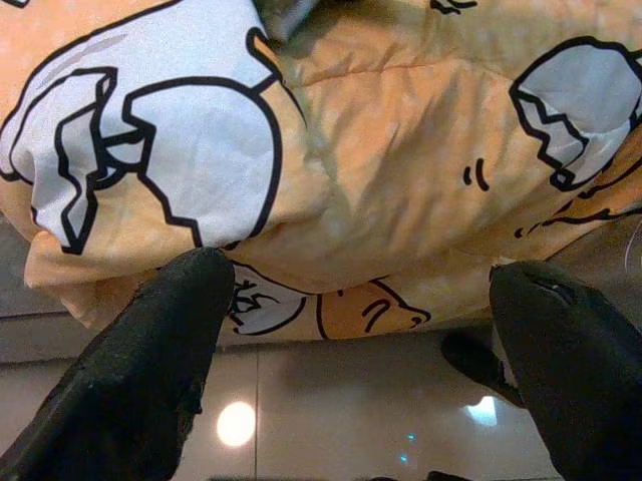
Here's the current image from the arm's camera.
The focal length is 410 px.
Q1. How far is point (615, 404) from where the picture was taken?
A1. 6.3 cm

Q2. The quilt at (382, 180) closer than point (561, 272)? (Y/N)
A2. N

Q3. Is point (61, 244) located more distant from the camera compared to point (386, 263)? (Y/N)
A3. N

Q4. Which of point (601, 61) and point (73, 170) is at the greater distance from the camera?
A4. Point (601, 61)

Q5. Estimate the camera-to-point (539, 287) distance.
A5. 8.4 cm

